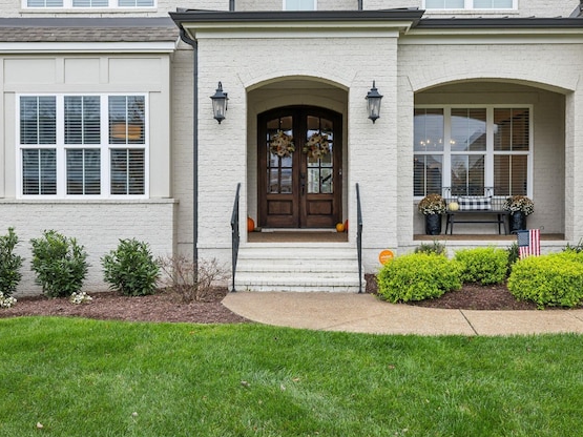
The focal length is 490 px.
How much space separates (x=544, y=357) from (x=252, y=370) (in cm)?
254

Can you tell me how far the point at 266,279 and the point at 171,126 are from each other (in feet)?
11.7

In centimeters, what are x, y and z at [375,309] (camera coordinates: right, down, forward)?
(106, 115, 615)

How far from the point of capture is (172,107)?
9059mm

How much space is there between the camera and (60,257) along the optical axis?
773 centimetres

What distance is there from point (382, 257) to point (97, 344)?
4.67 meters

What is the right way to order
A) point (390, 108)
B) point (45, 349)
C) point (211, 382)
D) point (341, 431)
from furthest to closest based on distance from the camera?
point (390, 108), point (45, 349), point (211, 382), point (341, 431)

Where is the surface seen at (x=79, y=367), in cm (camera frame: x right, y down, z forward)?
(-179, 125, 416)

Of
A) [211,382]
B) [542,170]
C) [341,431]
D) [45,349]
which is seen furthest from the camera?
[542,170]

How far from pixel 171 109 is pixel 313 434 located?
7187mm

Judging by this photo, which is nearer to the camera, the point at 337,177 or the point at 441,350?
the point at 441,350

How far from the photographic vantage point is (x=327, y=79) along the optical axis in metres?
8.08

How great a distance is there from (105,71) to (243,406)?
7072mm

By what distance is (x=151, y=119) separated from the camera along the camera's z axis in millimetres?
8635

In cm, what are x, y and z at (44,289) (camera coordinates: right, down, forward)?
(-383, 110, 766)

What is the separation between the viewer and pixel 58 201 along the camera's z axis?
333 inches

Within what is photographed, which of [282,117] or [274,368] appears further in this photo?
[282,117]

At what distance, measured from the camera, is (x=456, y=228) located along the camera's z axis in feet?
32.6

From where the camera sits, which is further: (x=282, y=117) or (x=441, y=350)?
(x=282, y=117)

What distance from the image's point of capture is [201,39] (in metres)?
8.04

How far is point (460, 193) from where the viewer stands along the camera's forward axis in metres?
9.99

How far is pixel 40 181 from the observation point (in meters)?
8.64

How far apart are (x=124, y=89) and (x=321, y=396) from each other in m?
6.92
